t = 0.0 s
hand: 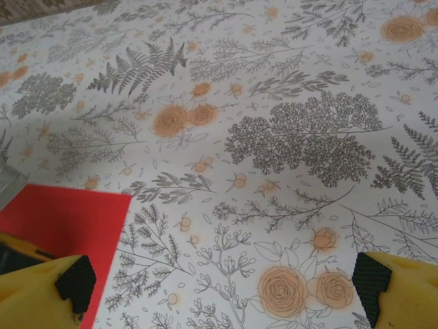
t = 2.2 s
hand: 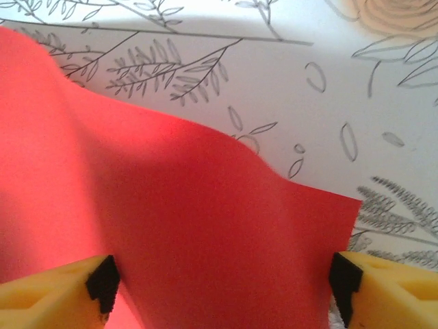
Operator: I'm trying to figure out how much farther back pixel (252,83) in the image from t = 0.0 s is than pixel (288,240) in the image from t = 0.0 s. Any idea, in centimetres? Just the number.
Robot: 8.2
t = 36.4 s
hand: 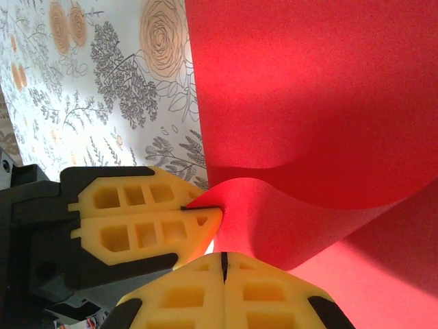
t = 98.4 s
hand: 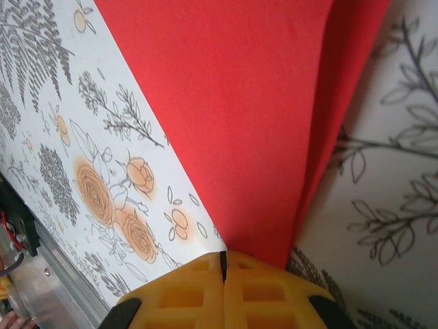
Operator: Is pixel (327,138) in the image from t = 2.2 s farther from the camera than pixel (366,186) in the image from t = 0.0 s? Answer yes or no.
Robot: No
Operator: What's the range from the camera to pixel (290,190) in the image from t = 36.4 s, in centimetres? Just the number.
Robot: 10.5
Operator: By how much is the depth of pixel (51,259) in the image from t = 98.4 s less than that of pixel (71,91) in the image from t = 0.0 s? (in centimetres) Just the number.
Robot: 10.5
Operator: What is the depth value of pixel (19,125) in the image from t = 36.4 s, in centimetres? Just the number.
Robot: 45.7
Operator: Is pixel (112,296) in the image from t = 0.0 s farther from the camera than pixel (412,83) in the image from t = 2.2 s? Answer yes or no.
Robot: Yes
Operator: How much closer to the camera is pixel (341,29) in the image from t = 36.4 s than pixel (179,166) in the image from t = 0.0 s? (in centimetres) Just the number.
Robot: 21.9
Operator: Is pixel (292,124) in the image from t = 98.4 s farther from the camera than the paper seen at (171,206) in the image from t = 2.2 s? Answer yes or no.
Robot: No
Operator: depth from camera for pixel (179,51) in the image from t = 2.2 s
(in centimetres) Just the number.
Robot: 9.9
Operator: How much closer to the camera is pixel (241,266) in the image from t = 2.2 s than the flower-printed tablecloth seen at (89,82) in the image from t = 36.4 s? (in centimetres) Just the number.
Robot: 11.2
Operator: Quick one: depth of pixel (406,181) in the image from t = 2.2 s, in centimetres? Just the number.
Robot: 8.7
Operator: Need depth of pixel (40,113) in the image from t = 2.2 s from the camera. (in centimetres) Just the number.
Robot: 11.2
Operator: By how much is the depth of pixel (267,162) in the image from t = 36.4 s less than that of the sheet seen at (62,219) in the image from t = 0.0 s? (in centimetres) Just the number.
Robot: 19.8
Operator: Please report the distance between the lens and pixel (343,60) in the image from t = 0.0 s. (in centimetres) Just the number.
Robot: 29.7
